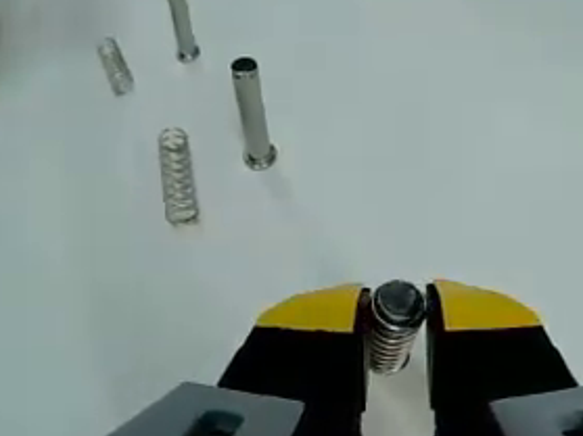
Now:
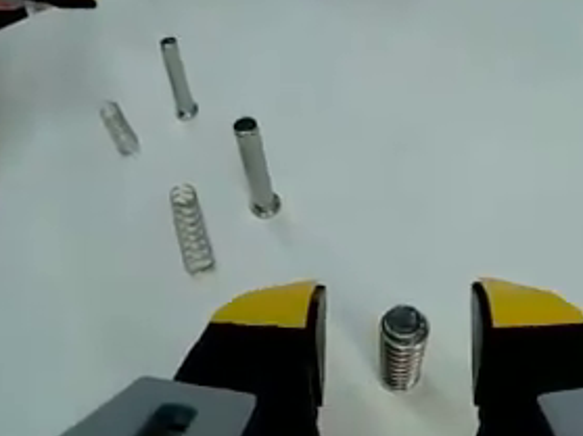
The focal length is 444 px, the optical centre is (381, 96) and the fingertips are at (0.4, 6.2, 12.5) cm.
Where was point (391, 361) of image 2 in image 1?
[379, 342]
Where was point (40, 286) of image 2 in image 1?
[16, 228]
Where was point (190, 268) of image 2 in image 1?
[171, 218]
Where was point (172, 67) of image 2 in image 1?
[175, 5]
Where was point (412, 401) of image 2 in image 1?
[398, 385]
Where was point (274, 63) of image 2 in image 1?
[287, 10]
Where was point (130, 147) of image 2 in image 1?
[124, 86]
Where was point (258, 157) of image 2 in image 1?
[255, 103]
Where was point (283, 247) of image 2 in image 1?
[275, 202]
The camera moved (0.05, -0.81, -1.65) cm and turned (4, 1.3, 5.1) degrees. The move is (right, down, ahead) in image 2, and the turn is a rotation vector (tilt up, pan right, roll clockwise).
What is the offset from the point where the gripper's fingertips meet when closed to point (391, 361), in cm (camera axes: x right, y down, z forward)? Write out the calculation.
Match in image 1: (379, 342)
Lens distortion: too large to triangulate
Depth ~ 13.9 cm
Right of the camera ~ 0.4 cm
Down from the camera ~ 9.5 cm
Offset = (right, down, depth) - fingertips = (0.4, 9.5, 13.9) - (0.4, 6.2, 12.5) = (0.0, 3.3, 1.4) cm
Would closing now pinch that exact spot? no
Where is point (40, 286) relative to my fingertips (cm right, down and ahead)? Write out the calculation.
Match in image 1: (16, 228)
Lens distortion: significant, but it mostly cancels in the depth
Corrected for the turn = (16, 228) rotated by (-4, -1.3, -5.1) degrees = (4, 300)
Disparity in x = 4 - 40 = -36 px
Pixels from centre = 4 - 381 = -377 px
Depth = (focal length * move right - pixels from centre * move ahead) / disparity = (444 * 0.05 - (-377) * (-1.65)) / (-36) = (22.2 - 622.05) / (-36) = -599.85 / (-36) = 16.7 cm
Right of the camera ~ -18.1 cm
Down from the camera ~ 10.1 cm
Offset = (right, down, depth) - fingertips = (-18.1, 10.1, 16.7) - (0.4, 6.2, 12.5) = (-18.5, 3.9, 4.2) cm
Would closing now pinch that exact spot? no
